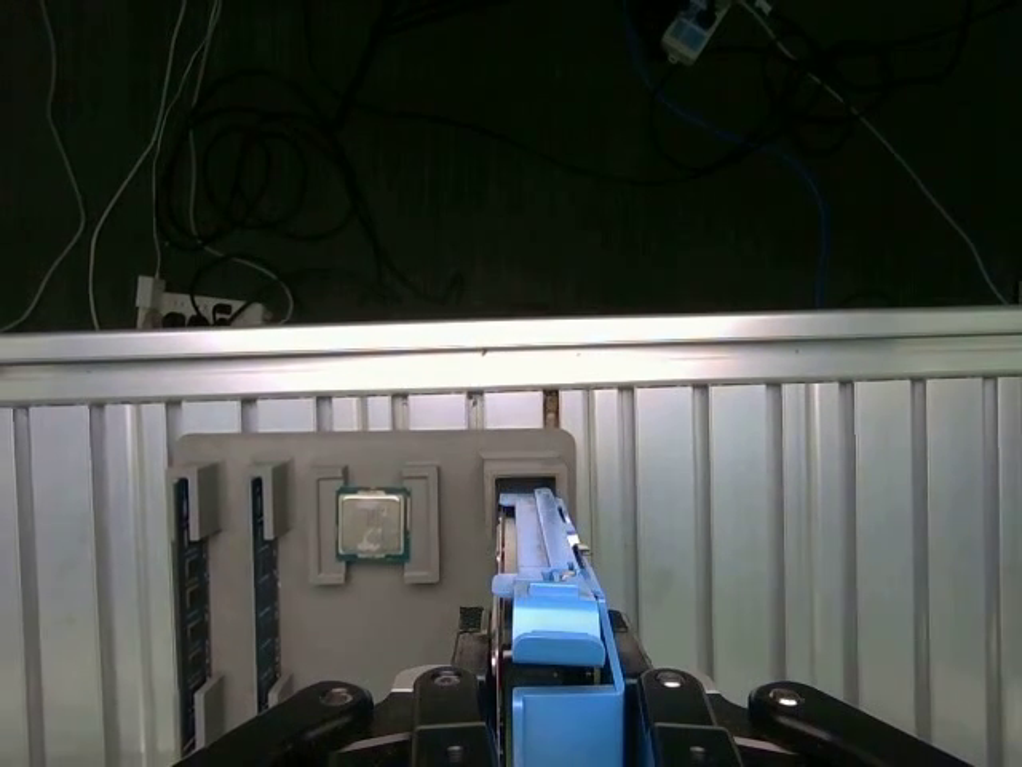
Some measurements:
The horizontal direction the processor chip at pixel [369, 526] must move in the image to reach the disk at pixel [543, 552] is right.
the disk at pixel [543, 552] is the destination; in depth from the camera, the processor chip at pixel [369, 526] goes closer
